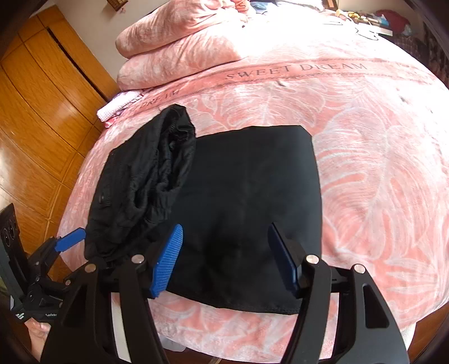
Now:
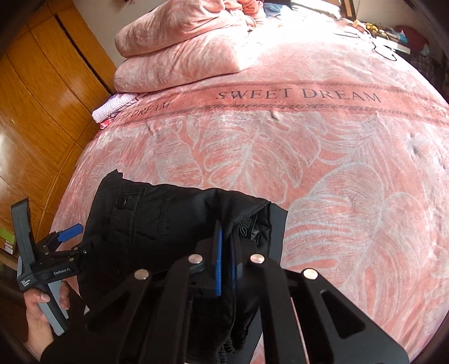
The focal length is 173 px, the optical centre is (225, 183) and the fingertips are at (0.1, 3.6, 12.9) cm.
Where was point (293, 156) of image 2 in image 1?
[304, 107]
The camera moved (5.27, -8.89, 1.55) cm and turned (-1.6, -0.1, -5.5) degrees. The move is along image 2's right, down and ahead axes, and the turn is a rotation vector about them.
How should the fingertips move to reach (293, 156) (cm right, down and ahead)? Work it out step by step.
Match in image 1: (304, 107)
Lens distortion: too large to triangulate
Estimated depth ≈ 24.4 cm
Right of the camera ≈ 10.3 cm
Down from the camera ≈ -4.1 cm
From the fingertips = (right, down, depth) - fingertips = (10.3, -4.1, 24.4) - (0.1, 3.6, 12.9) = (10.2, -7.7, 11.5) cm
Between the fingers? no
